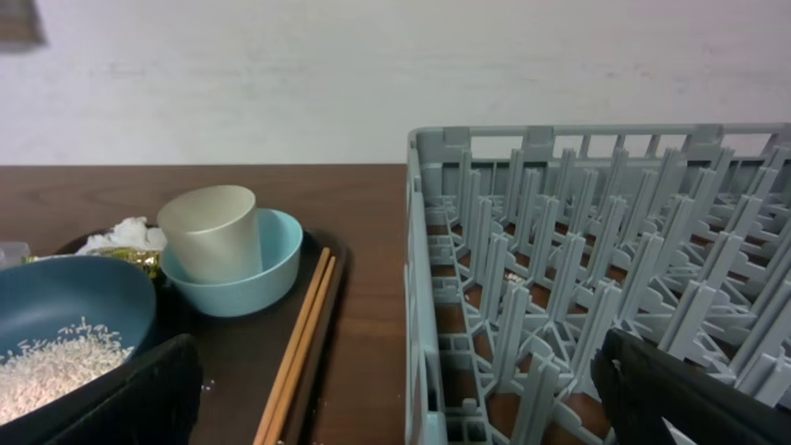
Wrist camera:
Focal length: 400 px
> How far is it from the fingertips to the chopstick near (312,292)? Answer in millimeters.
274 millimetres.
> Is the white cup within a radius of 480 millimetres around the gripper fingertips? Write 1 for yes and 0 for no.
1
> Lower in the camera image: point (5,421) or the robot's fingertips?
Point (5,421).
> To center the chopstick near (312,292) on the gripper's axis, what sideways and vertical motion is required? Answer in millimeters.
Left 73 millimetres, down 136 millimetres.
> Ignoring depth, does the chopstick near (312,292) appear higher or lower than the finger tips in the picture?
Higher.
